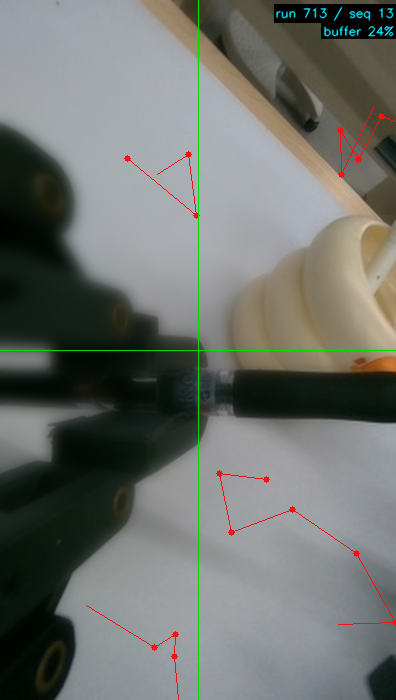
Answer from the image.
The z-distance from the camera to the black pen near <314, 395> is 76 mm.
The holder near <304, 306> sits 195 mm from the camera.
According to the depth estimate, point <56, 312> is 55 mm from the camera.
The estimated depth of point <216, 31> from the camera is 1554 mm.
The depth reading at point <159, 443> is 79 mm.
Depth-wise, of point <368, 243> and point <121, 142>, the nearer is point <368, 243>.
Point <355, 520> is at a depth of 255 mm.
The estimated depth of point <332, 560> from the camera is 233 mm.
